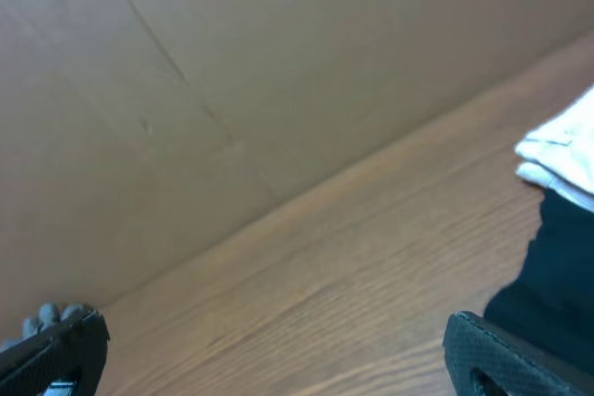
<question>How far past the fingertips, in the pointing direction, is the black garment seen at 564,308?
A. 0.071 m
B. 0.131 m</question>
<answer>B.</answer>
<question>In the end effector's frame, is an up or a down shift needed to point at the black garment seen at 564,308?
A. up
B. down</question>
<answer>B.</answer>
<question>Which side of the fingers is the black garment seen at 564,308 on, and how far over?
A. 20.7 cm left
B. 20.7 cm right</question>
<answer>B.</answer>
